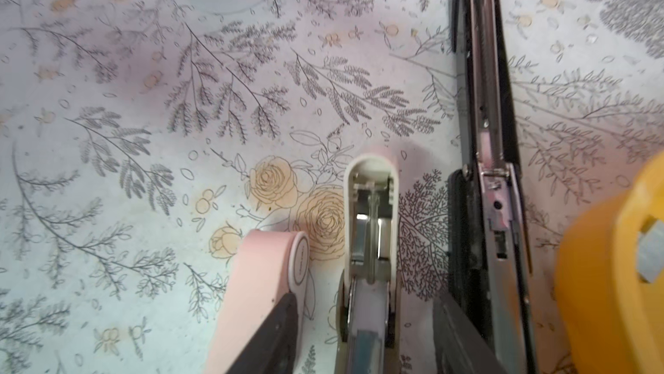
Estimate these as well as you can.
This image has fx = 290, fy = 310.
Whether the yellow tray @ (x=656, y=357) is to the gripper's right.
yep
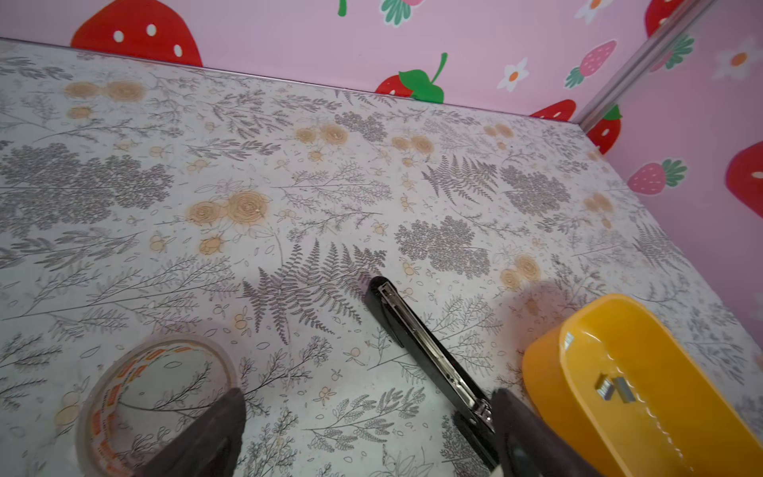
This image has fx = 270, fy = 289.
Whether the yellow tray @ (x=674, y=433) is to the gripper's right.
yep
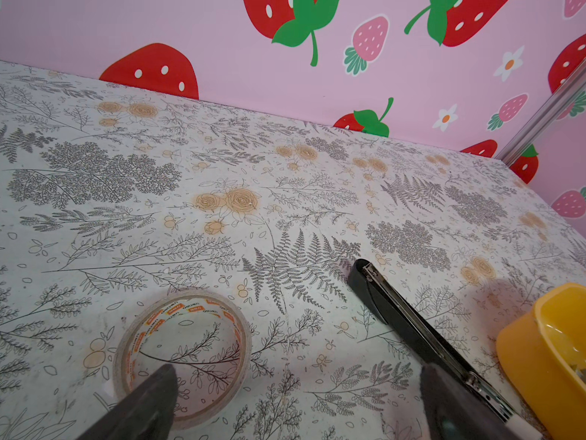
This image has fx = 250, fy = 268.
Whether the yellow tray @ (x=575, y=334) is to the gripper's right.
yep
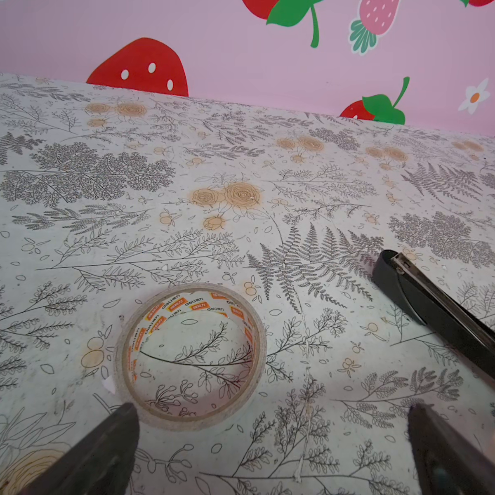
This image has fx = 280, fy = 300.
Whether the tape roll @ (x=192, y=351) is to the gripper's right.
nope
